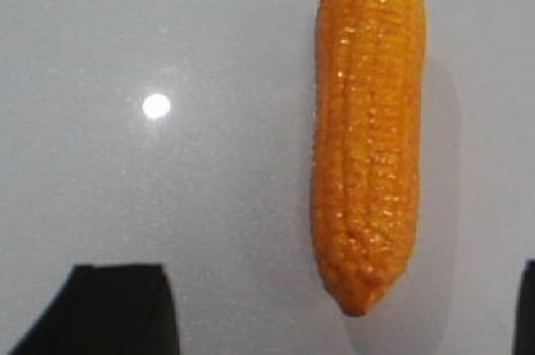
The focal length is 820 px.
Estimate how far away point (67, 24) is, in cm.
37.4
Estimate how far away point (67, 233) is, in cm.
32.4
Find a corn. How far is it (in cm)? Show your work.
Position in the image: (369, 24)
Edge pixels: (315, 140), (420, 142)
Apparent size = √((420 − 315)² + (142 − 140)²) = 105 px
Real size ≈ 3.8 cm
Depth = focal length × real size / apparent size = 820 × 3.8 / 105 = 29.7 cm
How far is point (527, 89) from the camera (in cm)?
34.2
